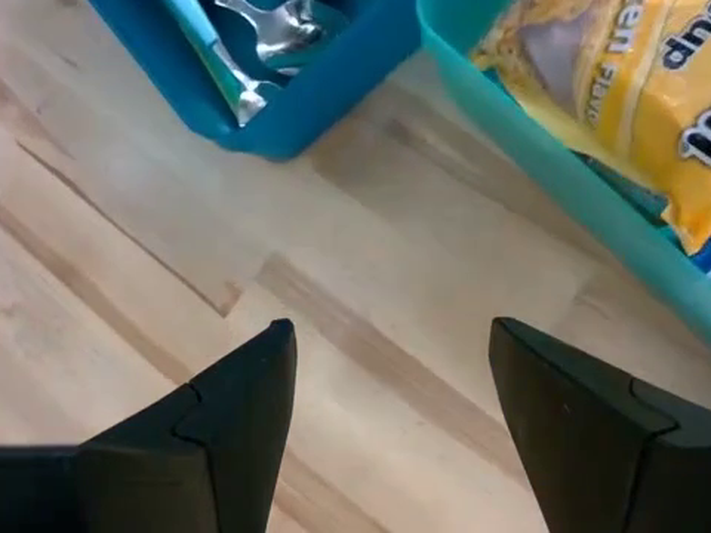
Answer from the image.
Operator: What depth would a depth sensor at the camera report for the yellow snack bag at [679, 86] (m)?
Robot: Looking through the camera, the yellow snack bag is about 0.135 meters away.
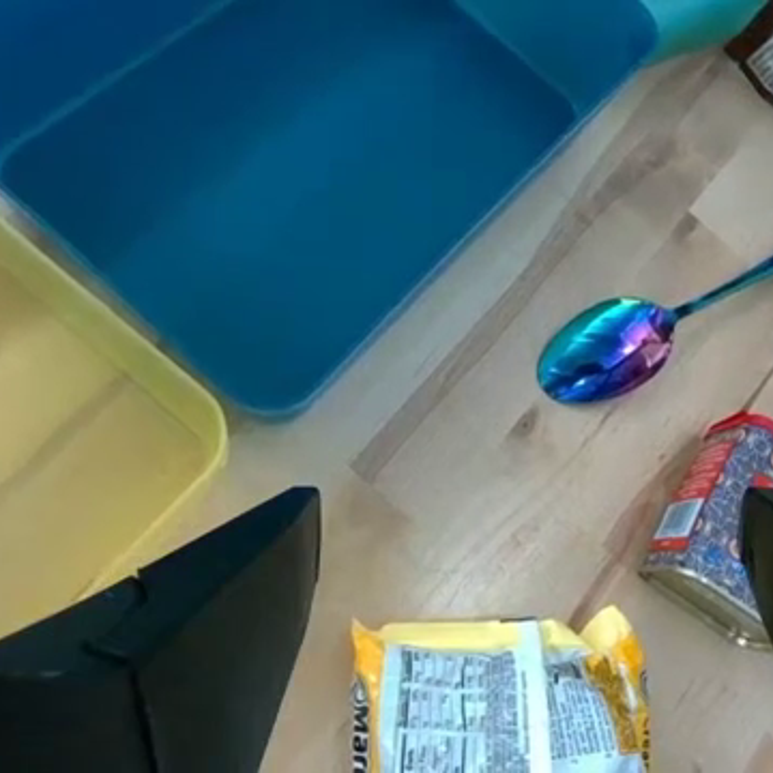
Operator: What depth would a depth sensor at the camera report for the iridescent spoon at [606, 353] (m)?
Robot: Looking through the camera, the iridescent spoon at [606, 353] is about 0.319 meters away.
